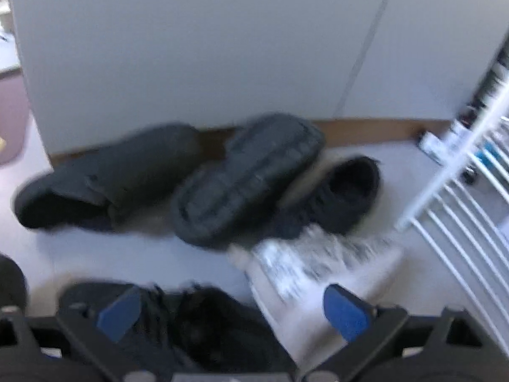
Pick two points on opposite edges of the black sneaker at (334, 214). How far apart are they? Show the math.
Real size ≈ 7.3 cm
Edges: (314, 189), (347, 231)
Apparent size = sqrt((347 - 314)^2 + (231 - 189)^2) = 53 px
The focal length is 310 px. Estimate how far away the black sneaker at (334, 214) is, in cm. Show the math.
Distance = focal length * real size / apparent size = 310 * 7.3 / 53 = 42.7 cm
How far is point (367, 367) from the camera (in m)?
0.064
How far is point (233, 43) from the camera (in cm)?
34.4
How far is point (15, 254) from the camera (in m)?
0.373
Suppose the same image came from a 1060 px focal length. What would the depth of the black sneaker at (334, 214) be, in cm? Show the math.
Distance = focal length * real size / apparent size = 1060 * 7.3 / 53 = 146.0 cm
